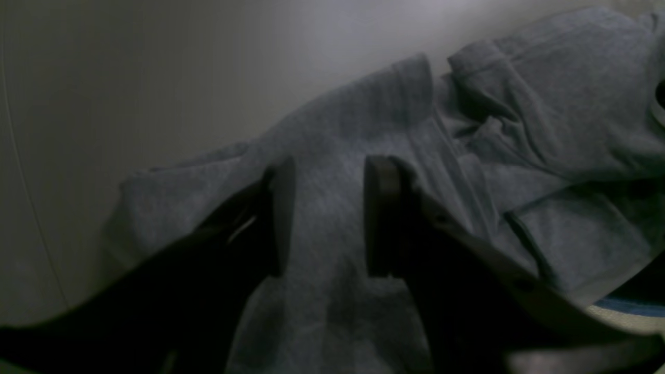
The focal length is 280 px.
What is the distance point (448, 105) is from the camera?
20.3 cm

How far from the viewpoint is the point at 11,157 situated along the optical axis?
0.174 m

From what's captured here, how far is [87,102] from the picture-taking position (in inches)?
7.11

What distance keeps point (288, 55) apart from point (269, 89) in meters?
0.028

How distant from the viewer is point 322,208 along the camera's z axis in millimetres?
169

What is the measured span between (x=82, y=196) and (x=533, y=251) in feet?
0.978

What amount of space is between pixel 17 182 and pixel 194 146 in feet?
0.361

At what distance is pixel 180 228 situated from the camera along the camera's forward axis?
17.9cm

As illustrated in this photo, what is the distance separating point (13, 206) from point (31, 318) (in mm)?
70

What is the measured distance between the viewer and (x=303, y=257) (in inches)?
6.51

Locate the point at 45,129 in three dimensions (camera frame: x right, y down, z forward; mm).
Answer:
(-187, -39, 177)

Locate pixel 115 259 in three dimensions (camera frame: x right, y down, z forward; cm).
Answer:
(-14.0, 4.4, 17.6)

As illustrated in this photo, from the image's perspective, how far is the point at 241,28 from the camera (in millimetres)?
194

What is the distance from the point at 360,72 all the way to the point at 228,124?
9.8cm

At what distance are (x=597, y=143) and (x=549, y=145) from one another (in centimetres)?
3.6

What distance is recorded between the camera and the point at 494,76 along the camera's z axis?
7.72 inches

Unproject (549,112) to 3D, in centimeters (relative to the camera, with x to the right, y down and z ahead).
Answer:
(14.5, -5.3, 19.2)

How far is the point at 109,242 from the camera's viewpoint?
176mm
